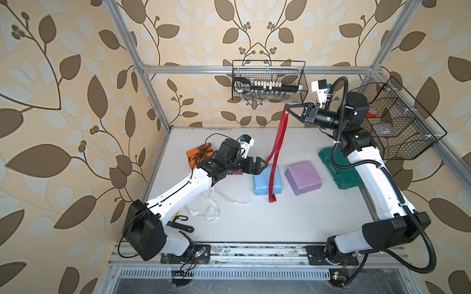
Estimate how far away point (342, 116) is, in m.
0.486
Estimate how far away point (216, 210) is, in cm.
86.8
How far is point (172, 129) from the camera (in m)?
1.238
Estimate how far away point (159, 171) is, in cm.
102.2
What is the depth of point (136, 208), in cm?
42.7
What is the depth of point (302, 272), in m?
0.716
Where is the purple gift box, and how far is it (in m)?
(303, 177), 0.902 m
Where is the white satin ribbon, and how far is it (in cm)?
(212, 211), 87.0 cm
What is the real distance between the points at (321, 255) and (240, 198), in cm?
42.1
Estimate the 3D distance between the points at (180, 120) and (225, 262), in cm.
87.5
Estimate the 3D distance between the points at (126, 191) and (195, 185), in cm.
54.3
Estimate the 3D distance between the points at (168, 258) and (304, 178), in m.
0.701
